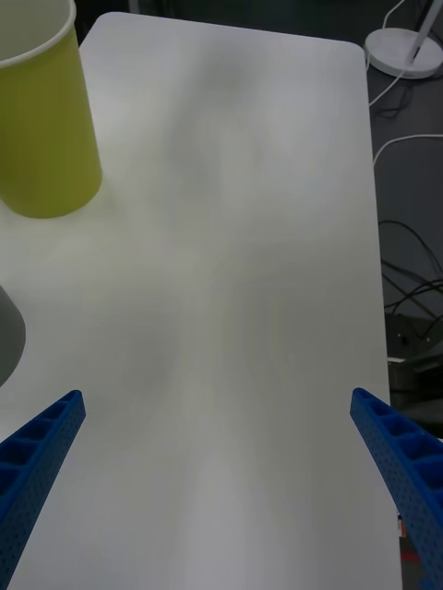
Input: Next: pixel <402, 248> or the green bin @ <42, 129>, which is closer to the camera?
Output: The green bin @ <42, 129>.
